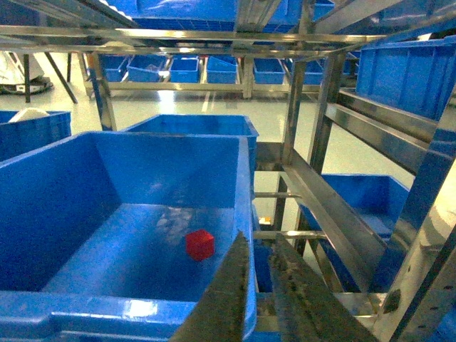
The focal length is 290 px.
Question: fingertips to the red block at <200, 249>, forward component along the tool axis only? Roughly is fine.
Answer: About 27cm

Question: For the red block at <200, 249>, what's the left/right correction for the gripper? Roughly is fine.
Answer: Left 7cm

